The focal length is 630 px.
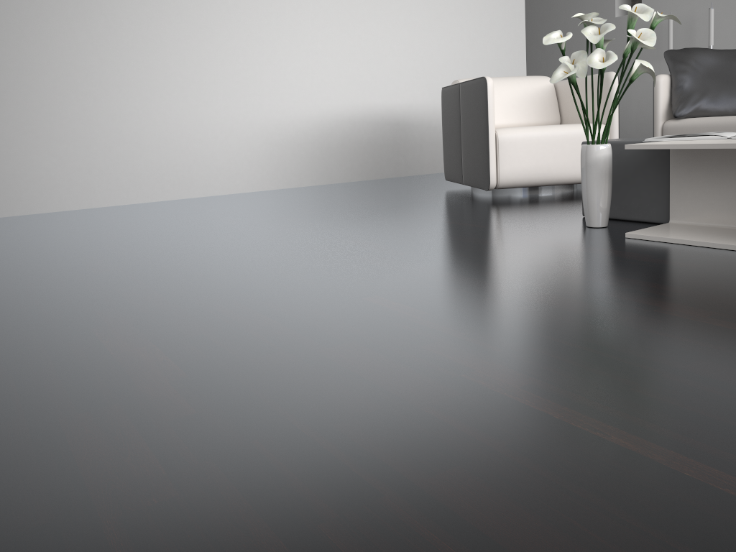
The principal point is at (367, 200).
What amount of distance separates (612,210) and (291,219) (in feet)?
4.70

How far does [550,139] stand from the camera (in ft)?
11.2

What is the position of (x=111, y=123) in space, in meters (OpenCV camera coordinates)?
(-1.64, -0.49, 4.06)

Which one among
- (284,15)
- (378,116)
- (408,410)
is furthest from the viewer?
(378,116)

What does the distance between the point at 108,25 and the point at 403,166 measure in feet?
8.25

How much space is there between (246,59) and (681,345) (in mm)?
3915

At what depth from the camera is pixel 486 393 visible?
959 millimetres

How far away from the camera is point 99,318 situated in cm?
148

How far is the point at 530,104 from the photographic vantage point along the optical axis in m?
3.98

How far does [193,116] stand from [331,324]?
332cm

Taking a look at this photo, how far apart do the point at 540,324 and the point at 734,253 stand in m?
0.91

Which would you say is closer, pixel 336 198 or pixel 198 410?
pixel 198 410

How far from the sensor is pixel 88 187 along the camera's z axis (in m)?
4.01

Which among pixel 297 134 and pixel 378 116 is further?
pixel 378 116

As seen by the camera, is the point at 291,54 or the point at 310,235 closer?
the point at 310,235

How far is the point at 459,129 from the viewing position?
381cm

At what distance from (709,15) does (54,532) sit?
639cm

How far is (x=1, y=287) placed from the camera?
1.86 metres

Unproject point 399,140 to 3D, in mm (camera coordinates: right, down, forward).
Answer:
(270, -502, 5337)

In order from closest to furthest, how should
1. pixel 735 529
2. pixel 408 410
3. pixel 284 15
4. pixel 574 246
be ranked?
1. pixel 735 529
2. pixel 408 410
3. pixel 574 246
4. pixel 284 15

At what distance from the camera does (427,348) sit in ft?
3.82

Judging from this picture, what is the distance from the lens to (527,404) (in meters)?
0.92

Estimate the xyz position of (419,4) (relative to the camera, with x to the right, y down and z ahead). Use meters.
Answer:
(0.44, -1.65, 5.36)
